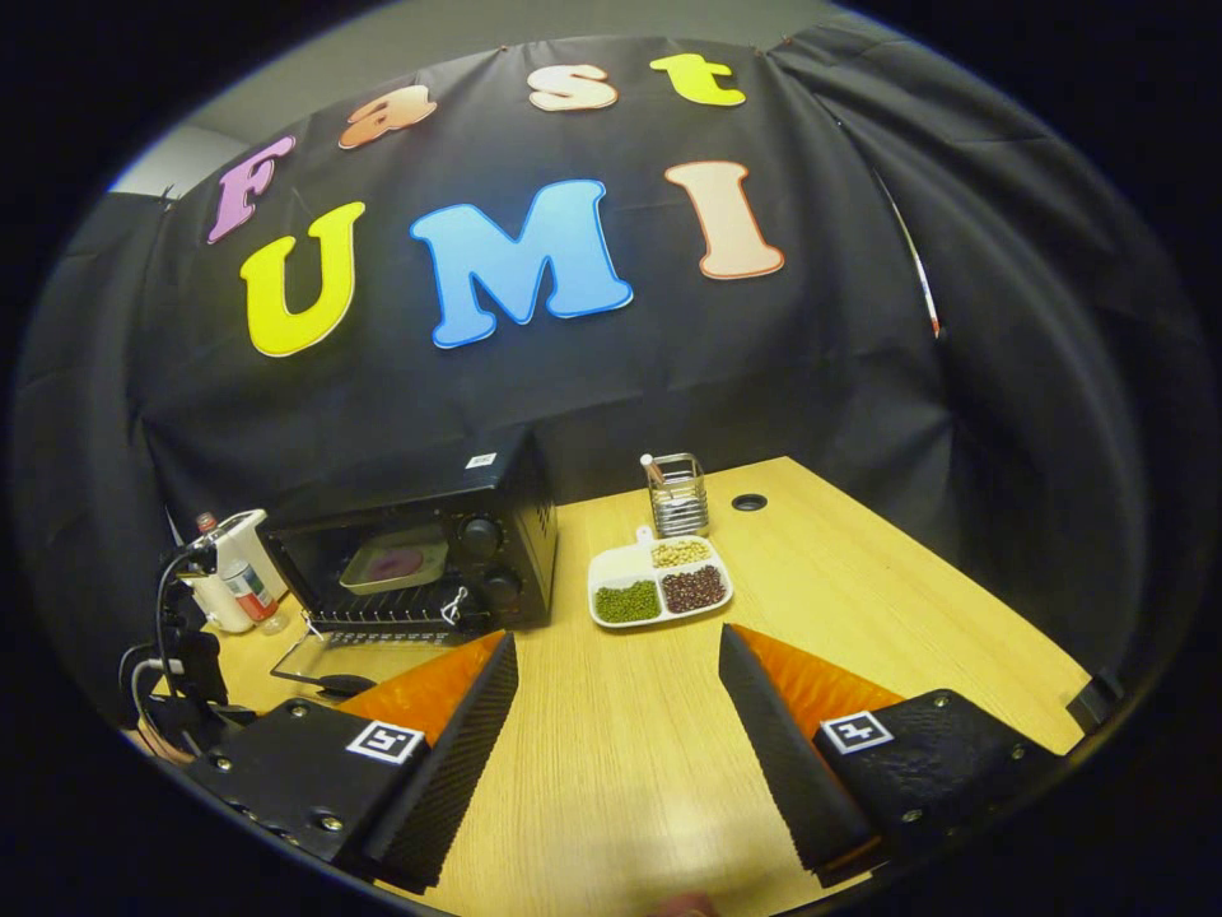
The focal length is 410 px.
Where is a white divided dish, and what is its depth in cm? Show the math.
Location: (620, 568)
Endpoints: (589, 585), (723, 563)
Span in pixels = √((723 − 589)² + (585 − 563)²) = 136 px
Physical span ≈ 15.3 cm
Distance = focal length × physical span / span in pixels = 410 × 15.3 / 136 = 46.1 cm
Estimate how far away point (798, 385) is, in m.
0.64
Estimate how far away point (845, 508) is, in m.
0.48
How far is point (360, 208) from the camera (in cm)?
48.3
